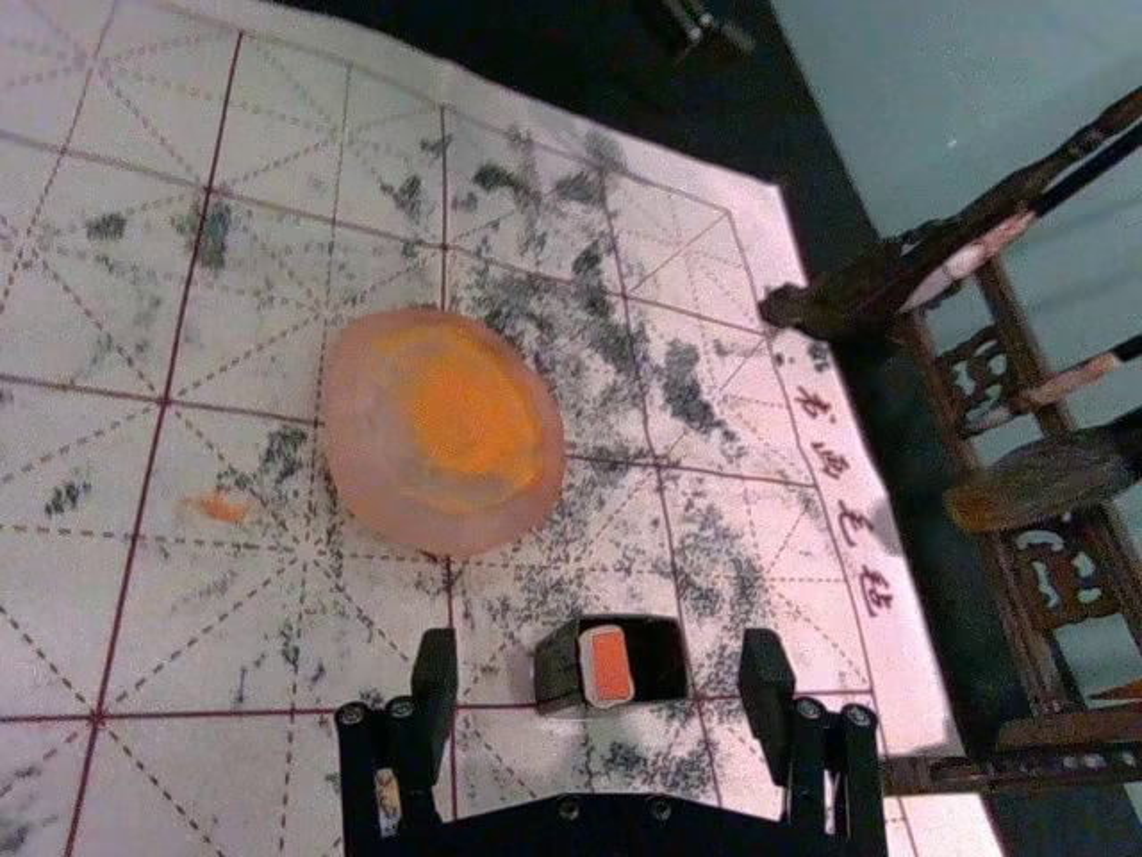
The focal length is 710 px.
Length of the block (longest side)? In centimetres, please. Round it. Spell it out. -> two centimetres
Does a 7 centimetres opening suffice to grasp the dish across its width? True or false? -> false
Give the 3D distance separating the ink near (468, 420) and the block near (611, 666). In centimetres, please. Round it. Spell it out. -> twelve centimetres
When you look at this picture and think about how far things are from the camera, which would you say is nearer, the black holder or the block? -> the block
